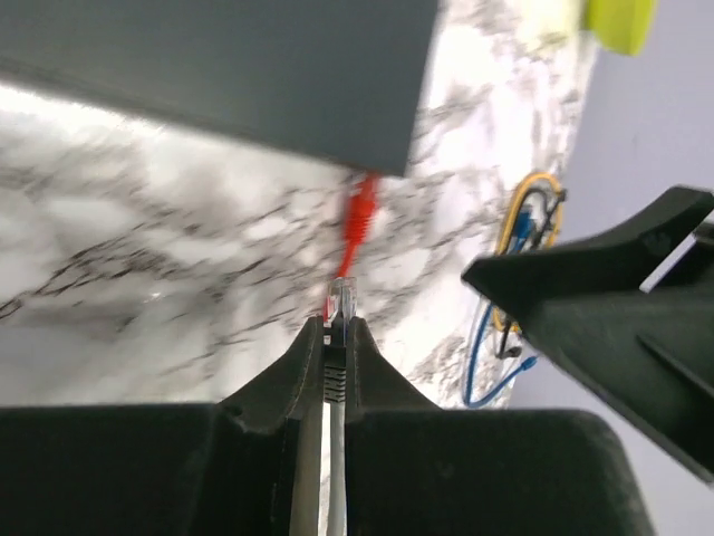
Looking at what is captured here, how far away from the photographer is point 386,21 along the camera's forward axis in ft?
0.534

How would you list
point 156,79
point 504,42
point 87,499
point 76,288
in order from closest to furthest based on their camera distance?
1. point 87,499
2. point 156,79
3. point 76,288
4. point 504,42

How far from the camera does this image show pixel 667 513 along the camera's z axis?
2.068 feet

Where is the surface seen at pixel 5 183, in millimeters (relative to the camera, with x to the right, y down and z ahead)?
(-84, -21, 102)

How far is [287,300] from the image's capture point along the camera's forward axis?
196mm

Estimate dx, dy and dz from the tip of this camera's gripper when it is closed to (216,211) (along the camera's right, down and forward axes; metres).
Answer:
(-0.044, -0.040, 0.004)

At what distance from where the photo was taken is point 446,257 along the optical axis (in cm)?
33.4

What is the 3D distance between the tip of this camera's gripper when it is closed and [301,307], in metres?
0.061

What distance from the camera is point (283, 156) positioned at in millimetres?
172

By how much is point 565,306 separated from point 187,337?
12.8cm

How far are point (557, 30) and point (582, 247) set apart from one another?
0.334 metres

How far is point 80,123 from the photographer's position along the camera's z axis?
0.112 meters

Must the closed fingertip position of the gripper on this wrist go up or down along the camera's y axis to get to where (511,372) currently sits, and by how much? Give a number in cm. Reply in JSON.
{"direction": "down", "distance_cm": 12.3}

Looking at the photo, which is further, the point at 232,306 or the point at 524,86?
the point at 524,86

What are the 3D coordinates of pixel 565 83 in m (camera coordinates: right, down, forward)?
(0.234, -0.217, 0.495)

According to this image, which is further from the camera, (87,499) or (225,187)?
(225,187)

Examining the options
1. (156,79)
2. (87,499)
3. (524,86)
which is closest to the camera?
(87,499)

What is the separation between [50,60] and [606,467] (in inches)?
4.23

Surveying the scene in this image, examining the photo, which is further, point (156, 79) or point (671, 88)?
point (671, 88)

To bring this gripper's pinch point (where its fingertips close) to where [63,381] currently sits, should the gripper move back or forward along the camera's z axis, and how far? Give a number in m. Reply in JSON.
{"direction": "back", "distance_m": 0.025}

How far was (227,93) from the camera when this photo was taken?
11.6 cm

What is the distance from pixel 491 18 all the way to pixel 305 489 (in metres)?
0.324

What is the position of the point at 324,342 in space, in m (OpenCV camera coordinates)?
(-0.009, 0.018, 0.115)

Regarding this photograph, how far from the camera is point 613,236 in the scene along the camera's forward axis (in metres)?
0.199

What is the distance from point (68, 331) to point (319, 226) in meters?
0.108

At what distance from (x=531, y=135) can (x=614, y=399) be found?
1.170ft

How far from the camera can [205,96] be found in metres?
0.111
